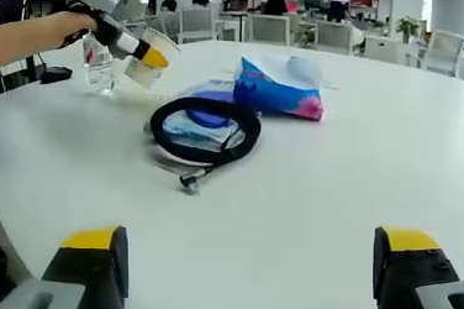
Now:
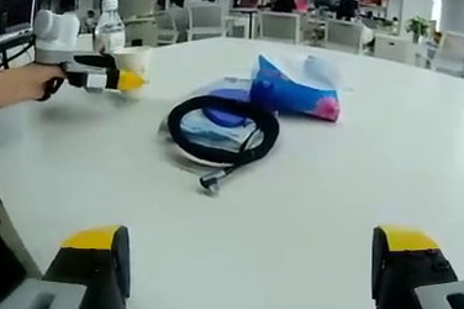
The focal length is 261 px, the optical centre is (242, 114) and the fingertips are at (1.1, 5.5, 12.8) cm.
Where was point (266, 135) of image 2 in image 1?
[247, 134]
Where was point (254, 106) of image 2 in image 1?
[238, 107]
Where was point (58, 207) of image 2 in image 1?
[46, 207]
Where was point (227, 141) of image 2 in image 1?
[208, 141]
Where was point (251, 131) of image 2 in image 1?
[232, 131]
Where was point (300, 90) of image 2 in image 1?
[283, 90]
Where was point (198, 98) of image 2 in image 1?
[181, 99]
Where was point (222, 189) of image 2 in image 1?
[202, 188]
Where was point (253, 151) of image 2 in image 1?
[233, 150]
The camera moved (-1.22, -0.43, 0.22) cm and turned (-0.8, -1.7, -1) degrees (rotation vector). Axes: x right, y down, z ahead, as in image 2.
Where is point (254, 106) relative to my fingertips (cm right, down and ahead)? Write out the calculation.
Match in image 1: (238, 107)
Lens distortion: small
With the camera's turn undone = (238, 107) rotated by (0.8, 1.7, 1) degrees = (246, 103)
Parallax in x = 246 − 254 = -8 px, too small to triangulate
Depth by eye ≈ 35.4 cm
Right of the camera = (x − centre x) × depth / focal length = (254 − 242) × 35.4 / 261 = 1.6 cm
Down from the camera = (y − centre y) × depth / focal length = (106 − 114) × 35.4 / 261 = -1.1 cm
From the fingertips = (right, down, depth) − fingertips = (1.6, -1.1, 35.4) − (1.1, 5.5, 12.8) = (0.5, -6.6, 22.6) cm
Would the fingertips close on that exact spot? no
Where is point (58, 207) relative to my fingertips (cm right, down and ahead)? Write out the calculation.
Match in image 1: (46, 207)
Lens distortion: too large to triangulate
Depth by eye ≈ 18.4 cm
Right of the camera ≈ -16.9 cm
Down from the camera ≈ 8.5 cm
From the fingertips = (right, down, depth) − fingertips = (-16.9, 8.5, 18.4) − (1.1, 5.5, 12.8) = (-18.0, 3.0, 5.6) cm
Would the fingertips close on that exact spot? no
